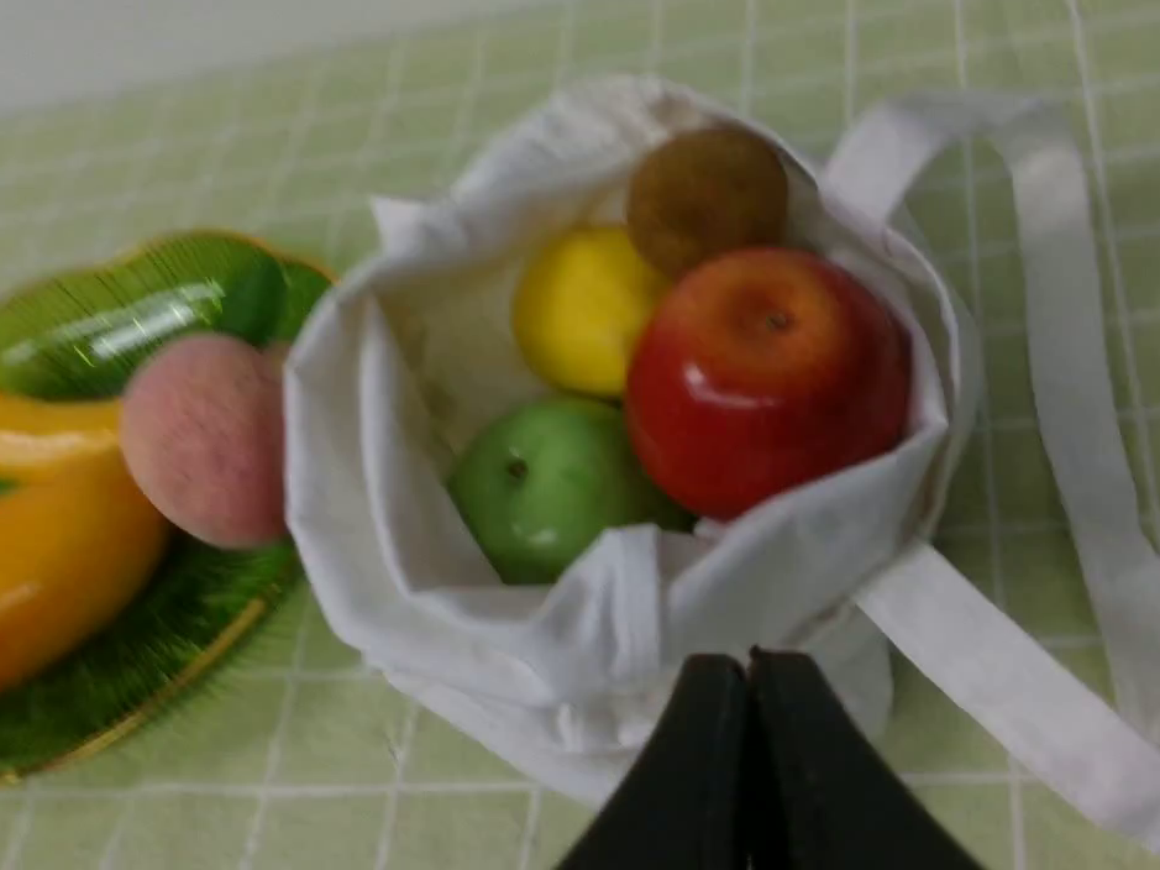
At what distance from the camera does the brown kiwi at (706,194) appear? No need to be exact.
32 centimeters

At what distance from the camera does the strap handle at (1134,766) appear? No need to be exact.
27 centimeters

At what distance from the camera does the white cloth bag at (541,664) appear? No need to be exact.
26 centimeters

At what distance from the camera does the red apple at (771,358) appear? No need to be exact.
28 centimeters

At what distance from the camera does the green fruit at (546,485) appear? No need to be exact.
32 centimeters

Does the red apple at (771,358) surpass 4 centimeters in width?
Yes

